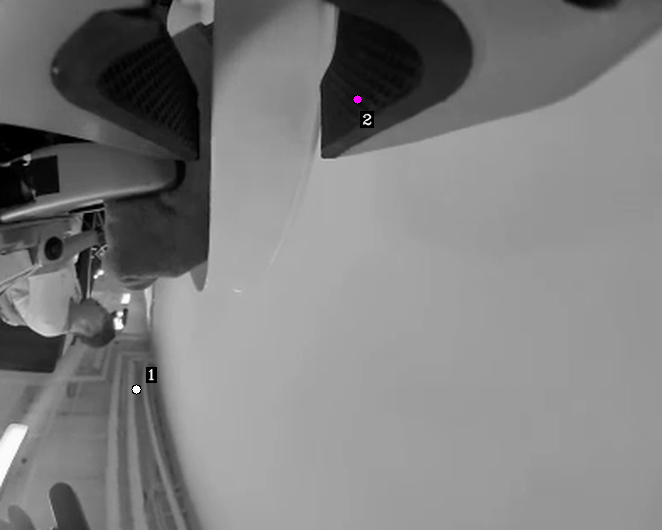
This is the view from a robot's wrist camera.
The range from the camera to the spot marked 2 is 0.06 metres.
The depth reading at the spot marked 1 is 2.05 metres.
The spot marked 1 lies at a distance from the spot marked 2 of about 3.20 metres.
